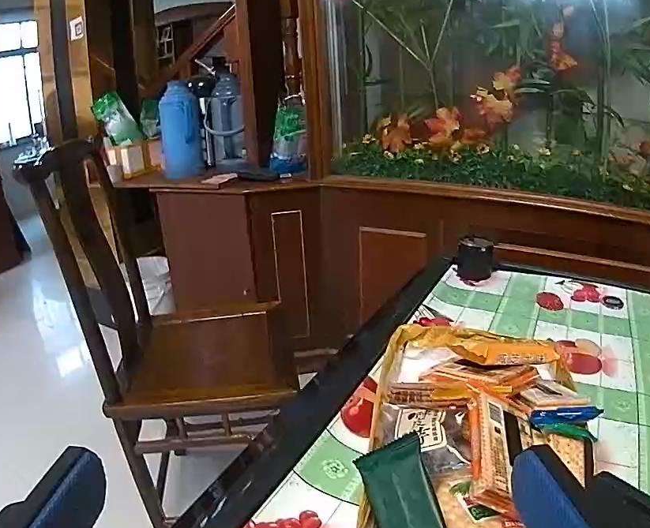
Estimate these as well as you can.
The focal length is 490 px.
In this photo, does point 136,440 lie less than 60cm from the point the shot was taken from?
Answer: no
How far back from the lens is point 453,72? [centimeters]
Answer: It's 133.6cm away.
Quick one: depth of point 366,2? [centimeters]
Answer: Close to 137.5cm.
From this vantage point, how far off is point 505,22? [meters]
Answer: The depth is 1.211m.
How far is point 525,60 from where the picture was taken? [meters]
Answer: I'd estimate 1.229m.
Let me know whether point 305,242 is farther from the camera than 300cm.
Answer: no
